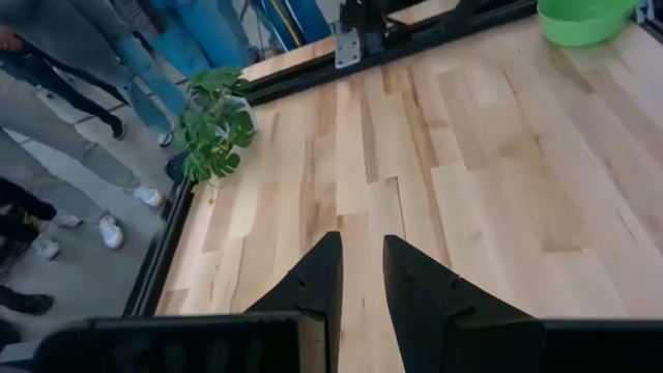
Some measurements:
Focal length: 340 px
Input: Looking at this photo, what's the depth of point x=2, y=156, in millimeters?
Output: 1586 millimeters, roughly.
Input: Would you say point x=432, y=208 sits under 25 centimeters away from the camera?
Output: no
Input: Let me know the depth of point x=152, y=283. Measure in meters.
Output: I'd say 0.486 meters.
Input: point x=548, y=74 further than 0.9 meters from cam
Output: no
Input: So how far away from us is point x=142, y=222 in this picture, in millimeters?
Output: Roughly 2096 millimeters from the viewpoint.
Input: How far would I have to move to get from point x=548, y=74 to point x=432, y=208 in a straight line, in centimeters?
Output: About 26.5 centimeters, straight-line.
